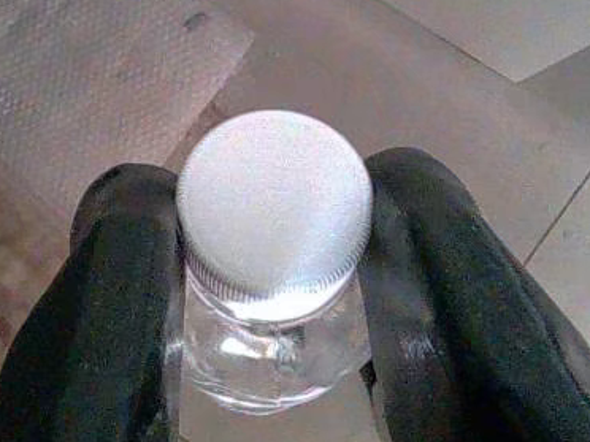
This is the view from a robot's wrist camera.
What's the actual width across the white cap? about 25 millimeters
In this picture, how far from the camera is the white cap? about 87 millimeters
